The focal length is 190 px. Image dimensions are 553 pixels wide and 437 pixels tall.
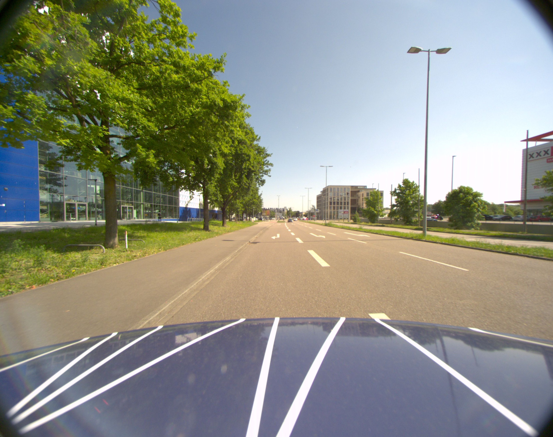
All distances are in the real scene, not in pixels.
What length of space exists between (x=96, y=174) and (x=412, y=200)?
50.1 m

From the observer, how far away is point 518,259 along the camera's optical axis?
695 centimetres

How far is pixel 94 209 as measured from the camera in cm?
1707

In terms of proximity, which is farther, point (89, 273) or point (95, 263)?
point (95, 263)

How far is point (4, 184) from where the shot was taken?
16.6m

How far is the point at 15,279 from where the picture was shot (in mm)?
4692

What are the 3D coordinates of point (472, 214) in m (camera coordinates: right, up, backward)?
(28.43, 0.82, -28.29)

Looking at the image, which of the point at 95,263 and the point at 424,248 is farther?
the point at 424,248

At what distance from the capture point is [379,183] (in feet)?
177

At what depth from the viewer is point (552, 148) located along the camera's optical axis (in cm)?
6137

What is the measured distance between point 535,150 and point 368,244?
10064cm

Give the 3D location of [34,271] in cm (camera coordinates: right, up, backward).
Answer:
(-679, -140, -541)

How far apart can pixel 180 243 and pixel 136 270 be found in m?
5.12

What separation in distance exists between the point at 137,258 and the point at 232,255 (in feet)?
11.4

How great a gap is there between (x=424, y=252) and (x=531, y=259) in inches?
118

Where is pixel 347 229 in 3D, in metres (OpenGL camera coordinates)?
(8.90, -1.07, -24.56)

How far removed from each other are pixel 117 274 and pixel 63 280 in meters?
1.02

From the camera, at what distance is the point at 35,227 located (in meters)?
14.9

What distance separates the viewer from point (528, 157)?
67.0m

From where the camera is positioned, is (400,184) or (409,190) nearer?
(409,190)

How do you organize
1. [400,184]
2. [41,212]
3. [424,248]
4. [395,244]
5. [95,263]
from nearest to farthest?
[95,263]
[424,248]
[395,244]
[41,212]
[400,184]

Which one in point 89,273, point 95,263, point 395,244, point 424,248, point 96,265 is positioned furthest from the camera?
point 395,244

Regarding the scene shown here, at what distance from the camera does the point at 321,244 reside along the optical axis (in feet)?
39.0
